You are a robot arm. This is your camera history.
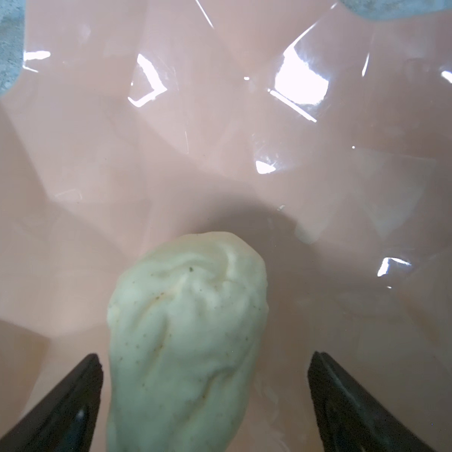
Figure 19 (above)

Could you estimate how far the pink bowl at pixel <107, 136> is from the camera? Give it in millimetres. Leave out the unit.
143
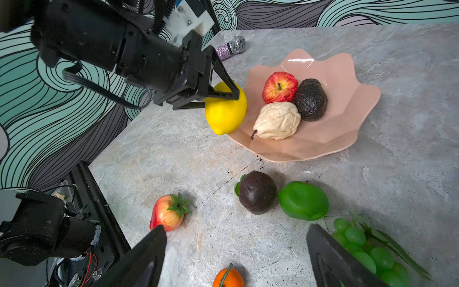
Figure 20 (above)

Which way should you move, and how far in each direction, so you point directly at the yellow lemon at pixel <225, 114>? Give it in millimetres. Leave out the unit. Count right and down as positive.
[-14, -8]
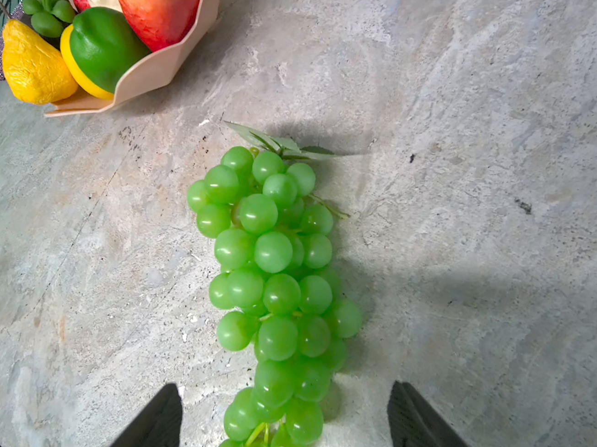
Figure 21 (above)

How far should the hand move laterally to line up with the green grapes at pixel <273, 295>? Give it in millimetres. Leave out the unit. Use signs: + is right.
-3
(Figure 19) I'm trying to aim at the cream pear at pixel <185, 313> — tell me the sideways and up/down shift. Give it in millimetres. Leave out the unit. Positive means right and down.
[-5, -28]
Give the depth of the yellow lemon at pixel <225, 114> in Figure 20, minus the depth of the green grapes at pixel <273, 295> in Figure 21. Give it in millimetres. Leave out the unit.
114
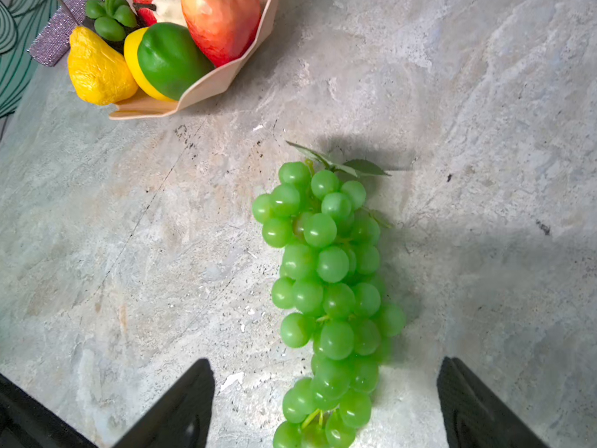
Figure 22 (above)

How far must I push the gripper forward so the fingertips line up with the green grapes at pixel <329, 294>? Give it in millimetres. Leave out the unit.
58
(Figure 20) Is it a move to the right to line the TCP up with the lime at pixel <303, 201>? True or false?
True.
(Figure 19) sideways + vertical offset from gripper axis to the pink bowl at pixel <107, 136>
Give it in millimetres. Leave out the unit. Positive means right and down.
[-53, -63]
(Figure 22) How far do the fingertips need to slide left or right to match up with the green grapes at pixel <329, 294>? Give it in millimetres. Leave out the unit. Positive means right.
4
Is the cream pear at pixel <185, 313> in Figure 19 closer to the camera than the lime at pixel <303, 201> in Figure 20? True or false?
True.
